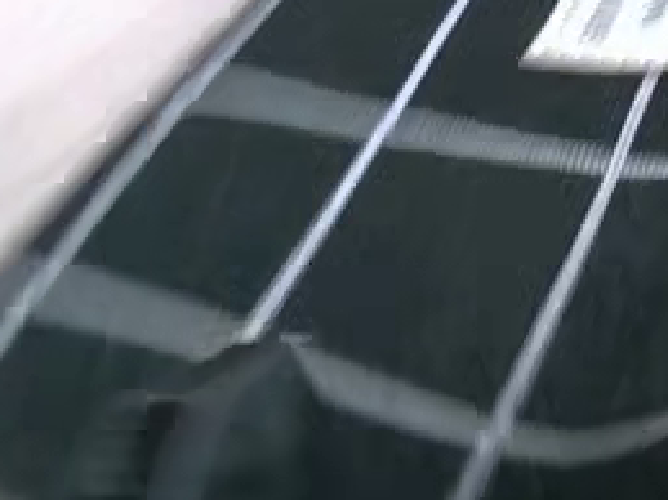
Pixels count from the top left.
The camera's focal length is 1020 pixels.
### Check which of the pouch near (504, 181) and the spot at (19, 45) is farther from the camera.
The spot at (19, 45) is the farther one.

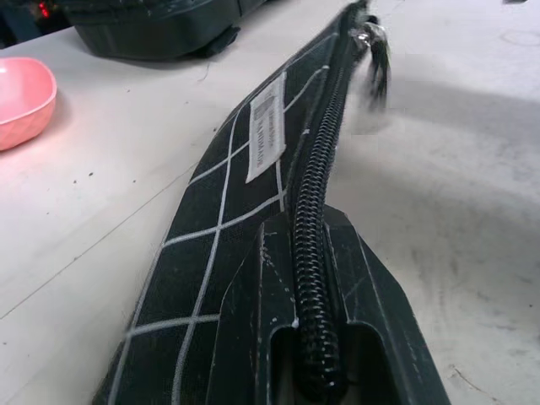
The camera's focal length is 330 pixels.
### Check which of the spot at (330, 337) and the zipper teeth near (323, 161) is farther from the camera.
The zipper teeth near (323, 161) is the farther one.

